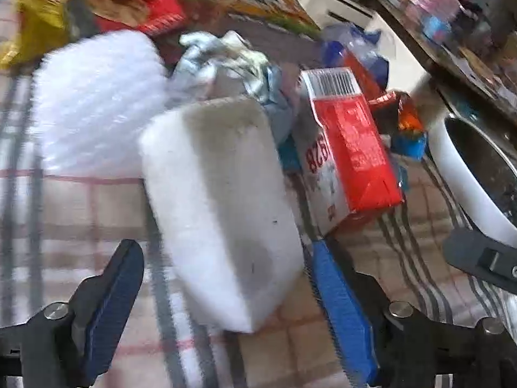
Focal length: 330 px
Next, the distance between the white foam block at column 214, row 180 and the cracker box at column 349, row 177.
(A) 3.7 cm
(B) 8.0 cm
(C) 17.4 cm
(B)
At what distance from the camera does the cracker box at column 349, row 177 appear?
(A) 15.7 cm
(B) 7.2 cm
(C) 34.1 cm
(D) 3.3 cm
(A)
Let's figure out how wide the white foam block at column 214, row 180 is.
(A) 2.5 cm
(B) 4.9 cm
(B)
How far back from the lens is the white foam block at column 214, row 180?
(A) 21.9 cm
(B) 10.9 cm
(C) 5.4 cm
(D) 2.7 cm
(B)
